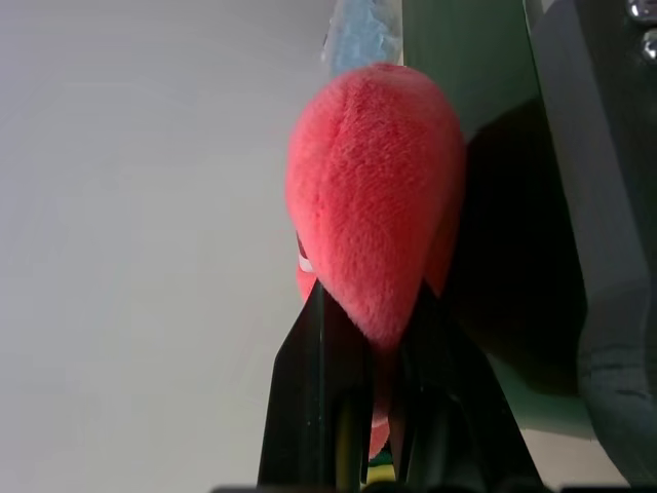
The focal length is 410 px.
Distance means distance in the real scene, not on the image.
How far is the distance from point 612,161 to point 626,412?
0.045 m

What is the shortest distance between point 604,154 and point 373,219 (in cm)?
5.0

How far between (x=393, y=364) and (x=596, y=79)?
0.071 m

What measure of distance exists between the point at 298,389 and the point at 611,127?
0.249 ft

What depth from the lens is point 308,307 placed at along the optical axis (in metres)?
0.065

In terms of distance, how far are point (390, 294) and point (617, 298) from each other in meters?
0.041

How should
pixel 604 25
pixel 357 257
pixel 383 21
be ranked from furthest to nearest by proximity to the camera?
1. pixel 383 21
2. pixel 604 25
3. pixel 357 257

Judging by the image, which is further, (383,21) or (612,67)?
(383,21)

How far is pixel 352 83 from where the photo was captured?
74 millimetres

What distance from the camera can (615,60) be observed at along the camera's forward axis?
0.082 metres

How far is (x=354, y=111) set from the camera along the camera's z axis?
70mm

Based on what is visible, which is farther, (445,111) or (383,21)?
(383,21)

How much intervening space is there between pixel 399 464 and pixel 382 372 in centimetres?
1.7

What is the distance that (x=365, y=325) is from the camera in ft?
0.209

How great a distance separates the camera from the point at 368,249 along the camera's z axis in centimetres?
6.4

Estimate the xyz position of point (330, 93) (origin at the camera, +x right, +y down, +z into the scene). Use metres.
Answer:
(0.000, -0.028, 0.074)

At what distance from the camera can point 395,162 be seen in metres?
0.067

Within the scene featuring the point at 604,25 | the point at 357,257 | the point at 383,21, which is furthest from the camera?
the point at 383,21

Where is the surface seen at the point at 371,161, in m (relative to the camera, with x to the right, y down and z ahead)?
(0.007, -0.014, 0.066)

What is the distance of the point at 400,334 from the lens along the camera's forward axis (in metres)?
0.064

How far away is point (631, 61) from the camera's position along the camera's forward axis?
0.081m

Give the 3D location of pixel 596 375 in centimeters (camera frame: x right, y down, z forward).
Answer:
(4.9, 2.3, 7.3)

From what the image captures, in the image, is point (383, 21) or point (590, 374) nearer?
point (590, 374)
